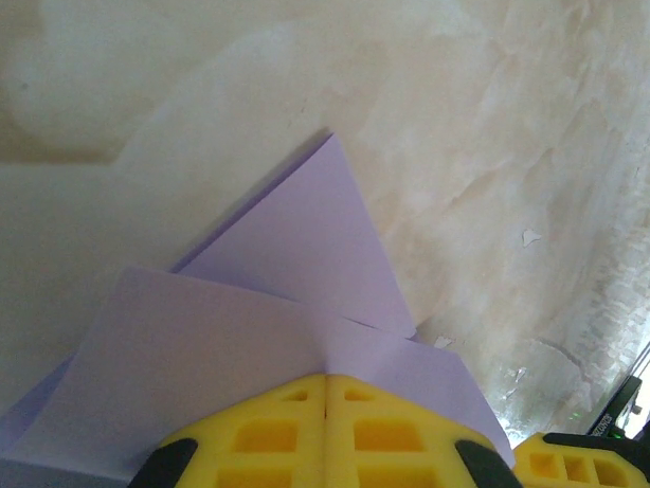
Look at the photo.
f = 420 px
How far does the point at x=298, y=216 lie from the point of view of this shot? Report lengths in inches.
around 3.0 inches
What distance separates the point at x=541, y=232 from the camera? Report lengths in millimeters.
around 152 millimeters
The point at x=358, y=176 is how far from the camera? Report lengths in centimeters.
around 8.2 centimeters
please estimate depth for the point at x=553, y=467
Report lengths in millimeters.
around 173 millimeters
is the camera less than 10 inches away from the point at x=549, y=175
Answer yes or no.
yes
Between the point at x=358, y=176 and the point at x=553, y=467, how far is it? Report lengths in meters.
around 0.166 meters
